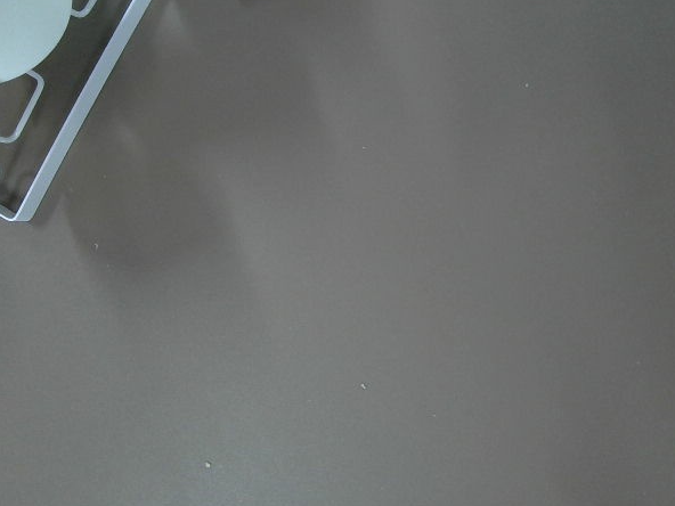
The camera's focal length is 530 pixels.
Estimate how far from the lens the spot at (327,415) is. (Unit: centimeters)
32.4
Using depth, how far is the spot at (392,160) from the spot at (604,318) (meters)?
0.154
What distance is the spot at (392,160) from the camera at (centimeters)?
31.3
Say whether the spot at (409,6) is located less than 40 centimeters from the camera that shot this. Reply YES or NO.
YES
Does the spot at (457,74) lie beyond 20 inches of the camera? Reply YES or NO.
NO
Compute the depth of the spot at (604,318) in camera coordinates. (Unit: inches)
12.1
